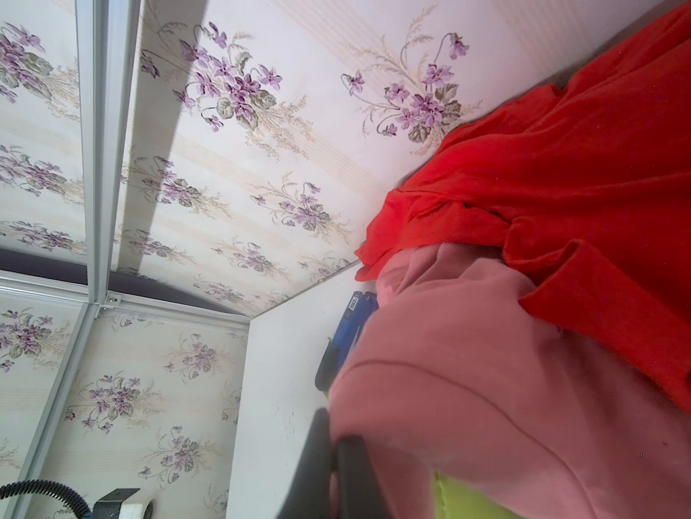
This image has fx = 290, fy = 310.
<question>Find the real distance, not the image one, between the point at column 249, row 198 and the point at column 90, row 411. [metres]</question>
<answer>0.611 m.</answer>
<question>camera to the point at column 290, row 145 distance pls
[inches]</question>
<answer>14.4 in.</answer>
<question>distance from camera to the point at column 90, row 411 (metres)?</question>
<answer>0.625 m.</answer>
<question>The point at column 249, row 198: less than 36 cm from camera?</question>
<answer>No.</answer>
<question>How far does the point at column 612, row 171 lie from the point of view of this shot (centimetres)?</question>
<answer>18.9 cm.</answer>
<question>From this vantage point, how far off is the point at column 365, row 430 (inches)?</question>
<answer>3.5 in.</answer>
